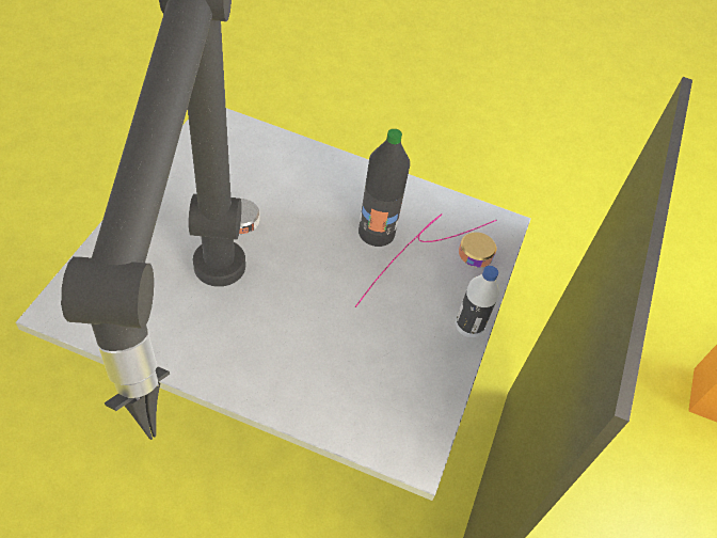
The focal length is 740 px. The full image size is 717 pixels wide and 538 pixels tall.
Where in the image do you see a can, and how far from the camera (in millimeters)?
(477,249), 1706 millimeters

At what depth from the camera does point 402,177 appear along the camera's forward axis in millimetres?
1561

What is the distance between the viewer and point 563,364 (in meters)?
1.53

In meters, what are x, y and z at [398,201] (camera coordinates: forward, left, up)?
(1.620, -0.088, 0.148)

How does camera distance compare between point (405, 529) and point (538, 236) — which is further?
point (538, 236)

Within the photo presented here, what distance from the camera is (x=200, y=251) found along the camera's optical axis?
162.4 cm

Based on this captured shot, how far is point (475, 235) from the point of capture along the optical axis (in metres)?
1.73

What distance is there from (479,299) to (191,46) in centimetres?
74.8

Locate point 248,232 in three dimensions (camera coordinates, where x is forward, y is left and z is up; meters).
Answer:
(1.705, 0.252, 0.084)

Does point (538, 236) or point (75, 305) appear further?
point (538, 236)

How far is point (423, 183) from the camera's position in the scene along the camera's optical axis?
6.127ft

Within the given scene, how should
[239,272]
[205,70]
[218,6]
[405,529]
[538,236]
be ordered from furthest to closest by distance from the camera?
[538,236]
[405,529]
[239,272]
[205,70]
[218,6]

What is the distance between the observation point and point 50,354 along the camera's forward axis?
2383 mm

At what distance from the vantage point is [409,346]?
1569 mm

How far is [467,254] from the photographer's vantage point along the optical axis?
5.568ft

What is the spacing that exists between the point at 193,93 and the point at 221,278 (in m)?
0.47

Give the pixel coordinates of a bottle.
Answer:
(384, 191)

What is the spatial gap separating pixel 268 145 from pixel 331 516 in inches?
42.43

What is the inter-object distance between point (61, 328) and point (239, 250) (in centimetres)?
39.5
